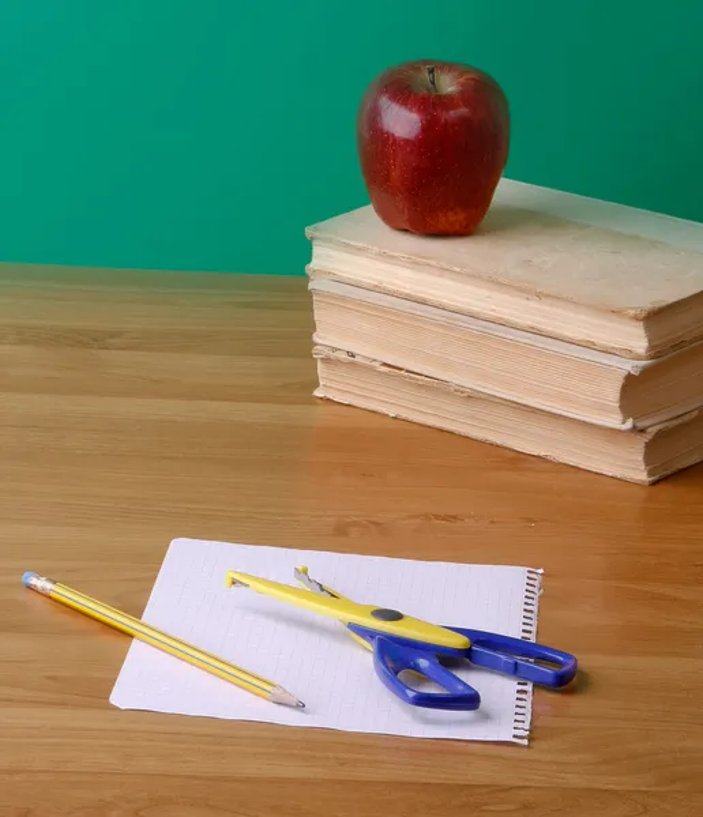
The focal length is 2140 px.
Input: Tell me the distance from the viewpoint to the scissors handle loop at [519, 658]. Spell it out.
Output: One hundred two centimetres
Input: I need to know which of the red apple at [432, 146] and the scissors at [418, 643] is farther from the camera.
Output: The red apple
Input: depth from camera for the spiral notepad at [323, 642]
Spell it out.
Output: One hundred three centimetres
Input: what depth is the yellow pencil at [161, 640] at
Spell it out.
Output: One hundred three centimetres
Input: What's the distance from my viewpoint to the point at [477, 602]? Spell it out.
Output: One hundred seven centimetres
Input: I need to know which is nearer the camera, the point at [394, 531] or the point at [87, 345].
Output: The point at [394, 531]
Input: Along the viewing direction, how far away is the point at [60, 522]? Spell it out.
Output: One hundred fifteen centimetres
